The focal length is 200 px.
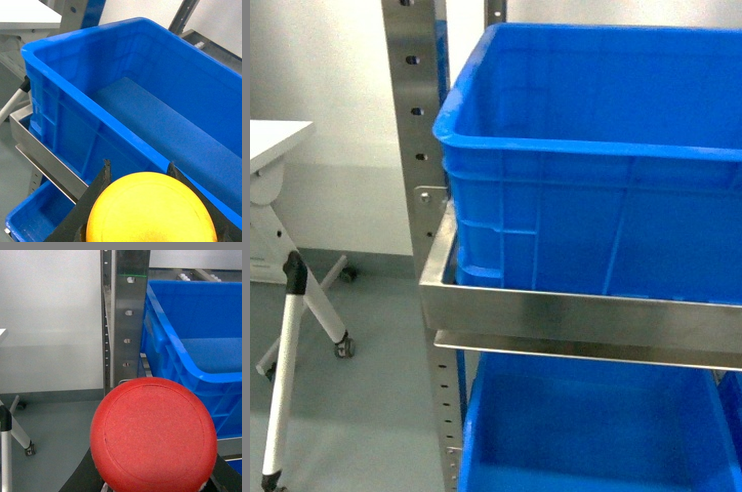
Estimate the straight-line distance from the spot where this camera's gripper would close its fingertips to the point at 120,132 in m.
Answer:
0.108

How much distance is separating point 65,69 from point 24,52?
0.090m

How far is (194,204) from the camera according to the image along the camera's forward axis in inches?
2.68

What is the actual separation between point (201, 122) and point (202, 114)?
22 millimetres

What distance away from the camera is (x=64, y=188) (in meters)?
0.368

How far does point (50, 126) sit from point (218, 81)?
13.90 inches

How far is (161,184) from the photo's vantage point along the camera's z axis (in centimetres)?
6.8

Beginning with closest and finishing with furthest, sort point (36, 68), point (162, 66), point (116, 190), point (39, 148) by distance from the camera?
point (116, 190) < point (36, 68) < point (39, 148) < point (162, 66)

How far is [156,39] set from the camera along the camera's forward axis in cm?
46.3

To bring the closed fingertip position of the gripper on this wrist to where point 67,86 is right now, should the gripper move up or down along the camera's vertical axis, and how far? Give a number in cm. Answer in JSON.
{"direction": "up", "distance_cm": 6.3}

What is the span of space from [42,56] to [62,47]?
0.121ft

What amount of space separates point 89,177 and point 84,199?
0.818 ft

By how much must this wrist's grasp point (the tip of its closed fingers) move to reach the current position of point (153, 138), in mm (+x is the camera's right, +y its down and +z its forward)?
(65, 14, 346)

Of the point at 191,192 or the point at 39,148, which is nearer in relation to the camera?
the point at 191,192

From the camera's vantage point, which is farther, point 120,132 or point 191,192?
point 120,132

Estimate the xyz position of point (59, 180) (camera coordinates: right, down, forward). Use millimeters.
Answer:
(-110, 106, 356)

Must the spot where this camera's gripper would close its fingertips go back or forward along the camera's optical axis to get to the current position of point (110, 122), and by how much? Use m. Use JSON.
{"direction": "forward", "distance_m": 0.112}

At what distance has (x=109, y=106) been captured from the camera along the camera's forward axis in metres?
0.467

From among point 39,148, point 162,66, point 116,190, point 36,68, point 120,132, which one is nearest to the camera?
point 116,190

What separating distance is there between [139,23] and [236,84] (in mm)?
242

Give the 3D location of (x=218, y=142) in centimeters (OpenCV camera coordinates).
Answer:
(24.3, 5.2, 49.8)

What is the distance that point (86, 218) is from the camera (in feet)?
0.207

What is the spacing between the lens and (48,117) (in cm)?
29.0

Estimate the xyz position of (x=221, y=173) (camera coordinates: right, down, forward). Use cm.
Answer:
(21.9, 11.6, 43.7)

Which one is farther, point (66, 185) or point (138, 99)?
point (138, 99)

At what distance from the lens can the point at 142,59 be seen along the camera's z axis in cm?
50.7

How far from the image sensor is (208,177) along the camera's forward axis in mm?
422
